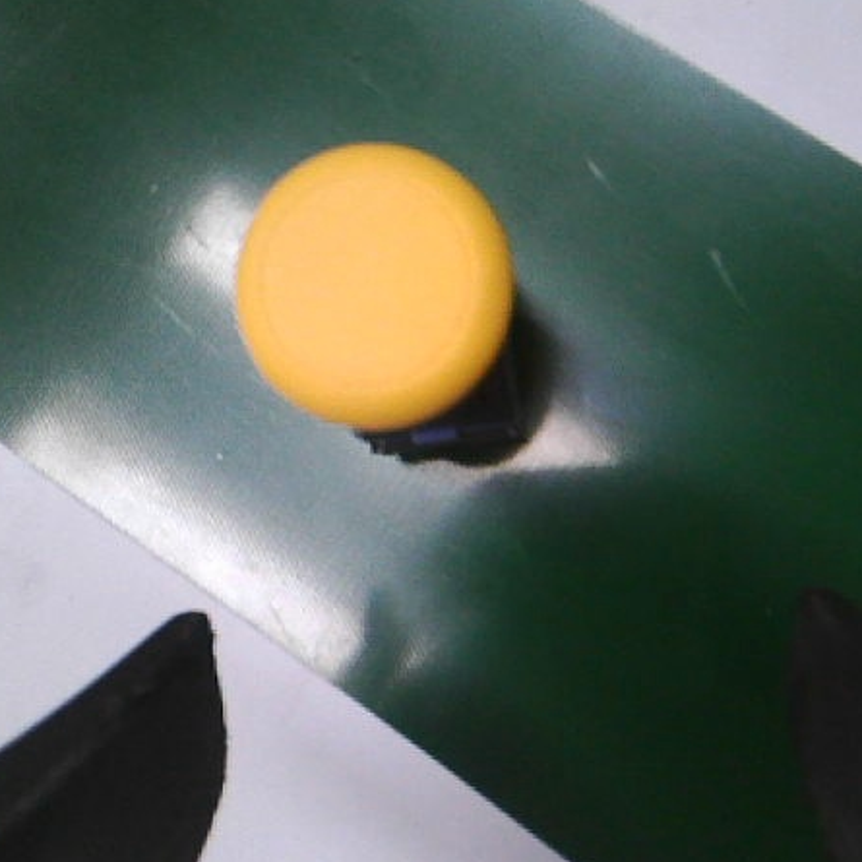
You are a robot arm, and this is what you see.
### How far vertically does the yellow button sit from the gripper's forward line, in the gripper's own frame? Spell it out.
Up: two inches

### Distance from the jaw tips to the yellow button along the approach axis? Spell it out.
One inch

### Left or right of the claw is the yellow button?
Left

